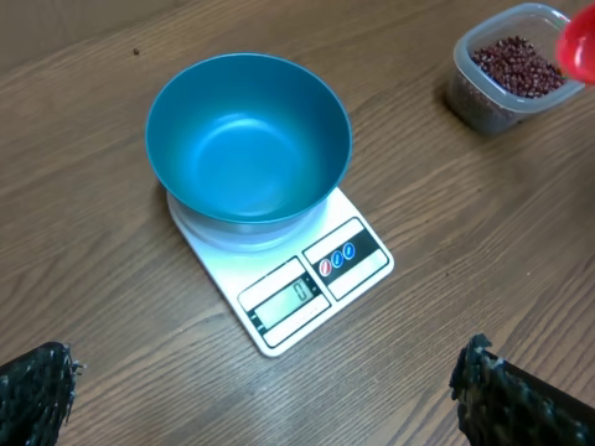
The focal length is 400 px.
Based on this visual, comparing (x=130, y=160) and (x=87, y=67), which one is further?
(x=87, y=67)

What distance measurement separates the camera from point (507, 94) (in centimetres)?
41.8

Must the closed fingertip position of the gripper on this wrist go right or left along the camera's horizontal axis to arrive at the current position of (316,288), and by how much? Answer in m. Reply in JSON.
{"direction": "right", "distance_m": 0.024}

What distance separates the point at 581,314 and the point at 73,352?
1.562ft

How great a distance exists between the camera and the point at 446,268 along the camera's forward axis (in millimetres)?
411

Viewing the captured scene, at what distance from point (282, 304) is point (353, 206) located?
0.443 feet

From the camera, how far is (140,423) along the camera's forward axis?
1.031 ft

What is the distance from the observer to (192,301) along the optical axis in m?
0.361

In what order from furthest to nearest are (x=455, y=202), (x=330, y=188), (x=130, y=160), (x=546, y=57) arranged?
(x=546, y=57) → (x=455, y=202) → (x=130, y=160) → (x=330, y=188)

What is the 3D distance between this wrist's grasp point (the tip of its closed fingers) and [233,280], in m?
0.261

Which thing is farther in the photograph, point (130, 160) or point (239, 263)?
point (130, 160)

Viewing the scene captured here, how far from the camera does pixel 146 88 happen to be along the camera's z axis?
454 mm

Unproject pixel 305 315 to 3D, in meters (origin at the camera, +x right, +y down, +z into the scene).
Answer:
(0.006, 0.081, 0.354)

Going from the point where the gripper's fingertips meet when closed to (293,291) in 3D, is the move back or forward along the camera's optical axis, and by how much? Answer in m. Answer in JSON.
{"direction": "forward", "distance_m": 0.264}

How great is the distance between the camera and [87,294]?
35.0 centimetres

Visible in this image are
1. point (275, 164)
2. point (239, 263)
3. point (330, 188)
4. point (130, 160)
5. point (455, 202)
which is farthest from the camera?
point (455, 202)

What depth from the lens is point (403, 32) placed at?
0.548 metres

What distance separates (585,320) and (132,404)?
1.407ft

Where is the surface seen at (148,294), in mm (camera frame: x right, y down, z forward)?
(-136, 65, 358)

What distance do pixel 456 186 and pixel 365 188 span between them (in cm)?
10.4

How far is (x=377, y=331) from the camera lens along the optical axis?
374mm

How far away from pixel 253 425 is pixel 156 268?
0.532 feet

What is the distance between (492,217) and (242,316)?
0.288 meters

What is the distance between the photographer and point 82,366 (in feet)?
1.066

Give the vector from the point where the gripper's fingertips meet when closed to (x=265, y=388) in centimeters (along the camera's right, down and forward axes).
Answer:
(-2.0, 10.6, 24.5)

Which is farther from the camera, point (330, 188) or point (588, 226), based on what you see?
point (588, 226)

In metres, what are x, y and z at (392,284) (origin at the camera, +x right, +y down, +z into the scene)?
(0.090, 0.059, 0.395)
